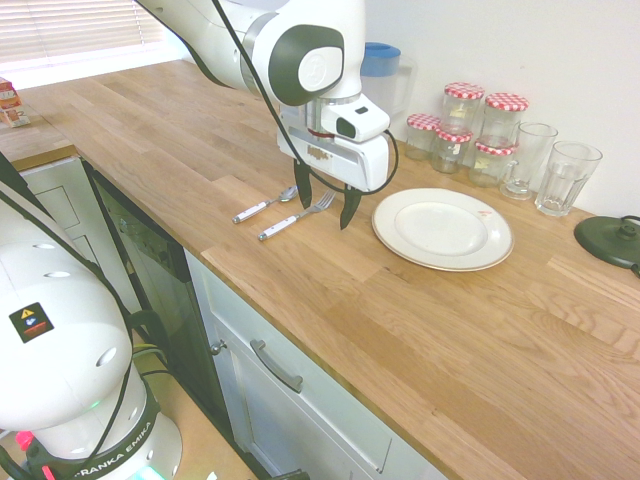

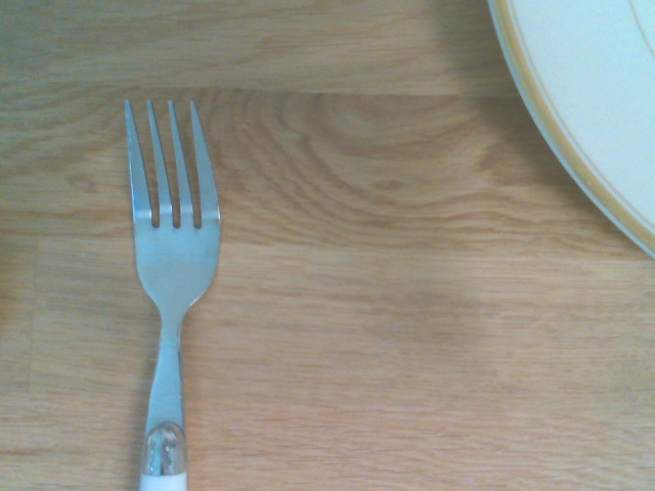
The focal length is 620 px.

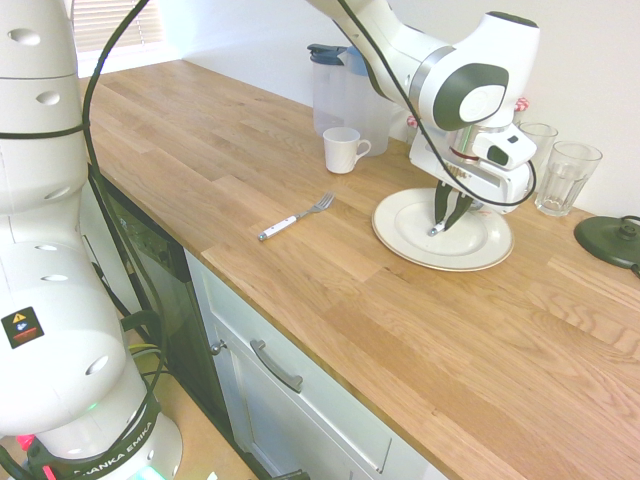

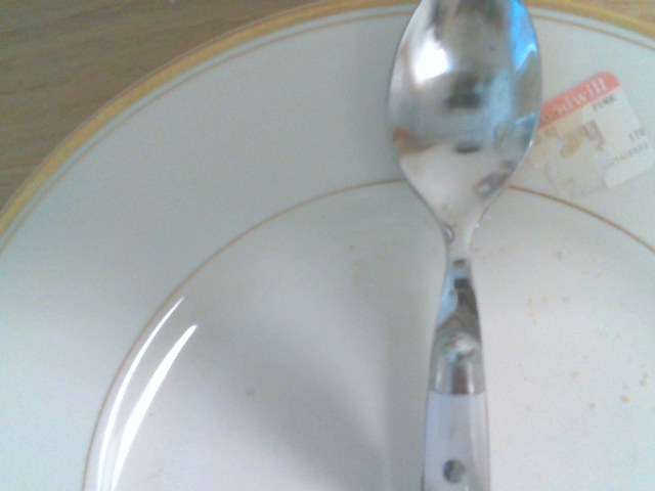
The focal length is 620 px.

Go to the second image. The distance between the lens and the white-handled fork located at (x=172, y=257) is 20.1 cm.
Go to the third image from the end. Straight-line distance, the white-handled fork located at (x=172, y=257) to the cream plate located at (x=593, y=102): 13.8 cm.
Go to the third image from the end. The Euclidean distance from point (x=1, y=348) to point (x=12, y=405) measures 1.9 cm.
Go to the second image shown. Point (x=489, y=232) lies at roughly 20.5 cm from the camera.
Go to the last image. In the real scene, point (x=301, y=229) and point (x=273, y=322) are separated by 2.6 cm, point to point.
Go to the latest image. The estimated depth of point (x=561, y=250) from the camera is 15.9 cm.
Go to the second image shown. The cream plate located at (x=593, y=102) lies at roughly 18.6 cm from the camera.
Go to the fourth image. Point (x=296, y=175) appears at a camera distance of 16.6 cm.
